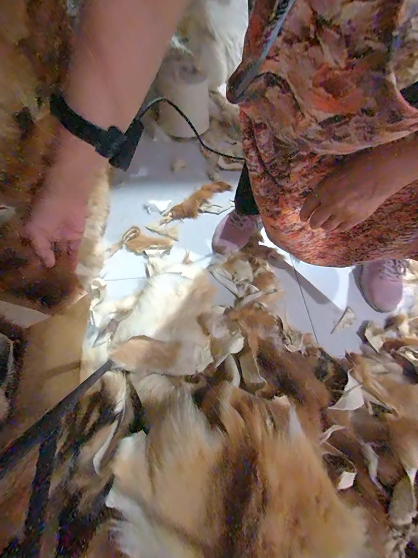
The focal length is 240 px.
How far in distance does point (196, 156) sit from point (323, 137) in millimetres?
694

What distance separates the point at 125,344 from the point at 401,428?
484mm

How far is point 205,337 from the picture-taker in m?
0.446

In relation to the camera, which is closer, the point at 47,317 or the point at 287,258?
the point at 47,317

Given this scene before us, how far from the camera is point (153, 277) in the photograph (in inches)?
22.51

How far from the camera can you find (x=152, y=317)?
1.567 feet

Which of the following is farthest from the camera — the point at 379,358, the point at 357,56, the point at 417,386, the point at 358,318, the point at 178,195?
the point at 178,195

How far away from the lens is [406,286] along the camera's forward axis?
0.624 meters

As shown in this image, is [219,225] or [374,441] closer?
[374,441]

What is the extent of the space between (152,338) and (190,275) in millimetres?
185

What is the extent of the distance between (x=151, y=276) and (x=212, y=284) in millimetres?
148

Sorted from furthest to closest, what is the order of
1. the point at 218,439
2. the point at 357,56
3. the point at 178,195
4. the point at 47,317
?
1. the point at 178,195
2. the point at 47,317
3. the point at 218,439
4. the point at 357,56

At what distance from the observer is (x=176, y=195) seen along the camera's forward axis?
0.753 metres

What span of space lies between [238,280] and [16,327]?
438mm

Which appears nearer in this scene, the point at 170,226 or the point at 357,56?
the point at 357,56

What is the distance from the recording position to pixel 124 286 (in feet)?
1.921

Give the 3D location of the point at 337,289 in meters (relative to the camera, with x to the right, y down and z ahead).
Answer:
(0.335, 0.028, 0.620)

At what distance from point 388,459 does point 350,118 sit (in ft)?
1.404

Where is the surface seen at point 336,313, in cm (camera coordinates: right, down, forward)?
(31.8, 8.7, 59.1)

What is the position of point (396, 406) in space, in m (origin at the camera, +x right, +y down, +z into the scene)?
(0.322, 0.218, 0.406)

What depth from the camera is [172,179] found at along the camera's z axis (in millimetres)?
793

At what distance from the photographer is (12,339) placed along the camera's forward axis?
0.293m

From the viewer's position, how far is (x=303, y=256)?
0.537 metres
